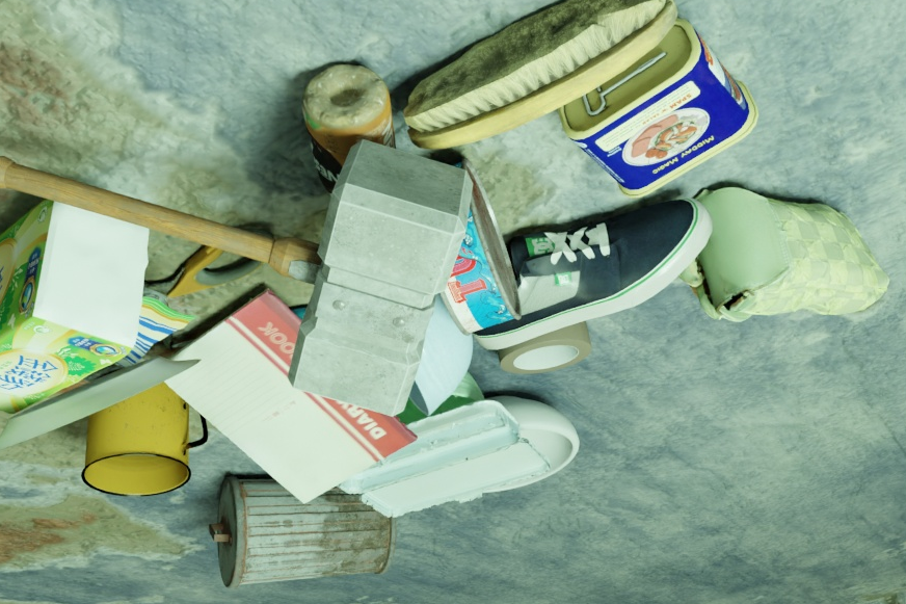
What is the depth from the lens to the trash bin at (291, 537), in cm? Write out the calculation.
Opposite edges: (209, 529), (394, 529)
Real size across the view ≈ 22.6 cm
Size in the image = 394 − 209 = 185 px
Focal length ≈ 950 px
Depth = focal length × real size / size in the image = 950 × 22.6 / 185 = 116.1 cm
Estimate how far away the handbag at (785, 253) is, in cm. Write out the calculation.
Opposite edges: (698, 255), (888, 287)
Real size across the view ≈ 17.2 cm
Size in the image = √((888 − 698)² + (287 − 255)²) = 193 px
Depth = focal length × real size / size in the image = 950 × 17.2 / 193 = 84.7 cm
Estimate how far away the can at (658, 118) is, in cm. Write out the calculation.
Opposite edges: (597, 163), (724, 67)
Real size across the view ≈ 11.6 cm
Size in the image = √((724 − 597)² + (163 − 67)²) = 159 px
Depth = focal length × real size / size in the image = 950 × 11.6 / 159 = 69.3 cm
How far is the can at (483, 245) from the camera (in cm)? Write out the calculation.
Opposite edges: (456, 164), (507, 322)
Real size across the view ≈ 12.8 cm
Size in the image = √((507 − 456)² + (322 − 164)²) = 166 px
Depth = focal length × real size / size in the image = 950 × 12.8 / 166 = 73.3 cm
